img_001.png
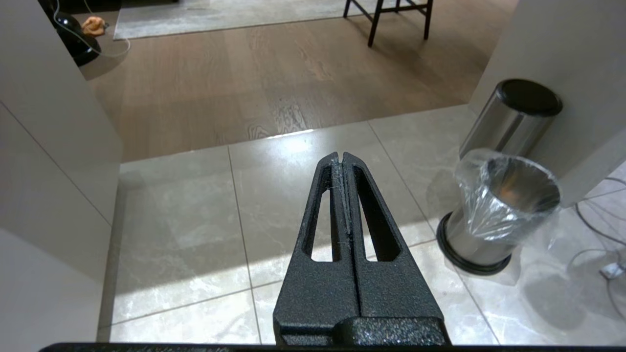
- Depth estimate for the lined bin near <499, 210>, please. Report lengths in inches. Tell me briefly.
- 29.7 in from the camera.
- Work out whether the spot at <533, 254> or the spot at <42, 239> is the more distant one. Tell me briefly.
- That's the spot at <533, 254>.
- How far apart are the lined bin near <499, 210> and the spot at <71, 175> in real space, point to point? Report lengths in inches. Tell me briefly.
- Somewhere around 40.6 in.
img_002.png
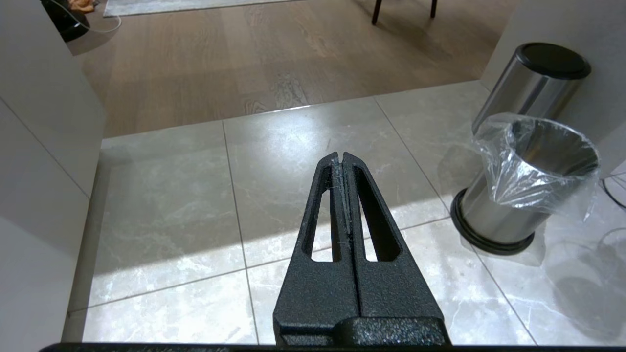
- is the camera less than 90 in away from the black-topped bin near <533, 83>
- Yes.
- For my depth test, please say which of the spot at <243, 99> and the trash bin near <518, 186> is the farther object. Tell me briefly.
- The spot at <243, 99> sits farther back.
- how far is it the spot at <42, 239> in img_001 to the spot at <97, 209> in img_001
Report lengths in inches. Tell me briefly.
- My estimate is 9.9 in.
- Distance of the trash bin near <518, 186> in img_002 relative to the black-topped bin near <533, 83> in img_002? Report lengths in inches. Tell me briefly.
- About 17.7 in.
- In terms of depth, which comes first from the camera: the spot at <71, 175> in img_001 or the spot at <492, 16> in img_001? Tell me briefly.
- That would be the spot at <71, 175> in img_001.
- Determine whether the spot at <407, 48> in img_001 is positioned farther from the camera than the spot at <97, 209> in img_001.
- Yes.
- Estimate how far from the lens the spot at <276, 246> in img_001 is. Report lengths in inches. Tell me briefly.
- Somewhere near 40.3 in.
